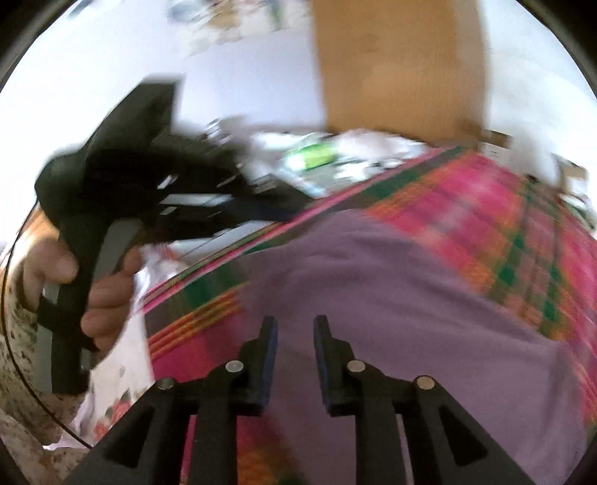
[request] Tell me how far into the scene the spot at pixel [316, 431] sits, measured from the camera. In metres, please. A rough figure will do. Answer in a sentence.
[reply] Measured from the camera, the spot at pixel [316, 431] is 0.12 m away.
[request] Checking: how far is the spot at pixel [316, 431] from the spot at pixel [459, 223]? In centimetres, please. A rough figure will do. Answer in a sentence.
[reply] The vector from the spot at pixel [316, 431] to the spot at pixel [459, 223] has a length of 29 cm.
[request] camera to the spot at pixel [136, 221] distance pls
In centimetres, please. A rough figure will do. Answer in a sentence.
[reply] The camera is separated from the spot at pixel [136, 221] by 11 cm.
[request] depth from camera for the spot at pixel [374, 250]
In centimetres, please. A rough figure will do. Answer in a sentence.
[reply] The spot at pixel [374, 250] appears at a camera distance of 20 cm.
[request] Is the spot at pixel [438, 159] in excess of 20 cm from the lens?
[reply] Yes
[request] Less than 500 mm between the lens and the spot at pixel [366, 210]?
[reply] Yes
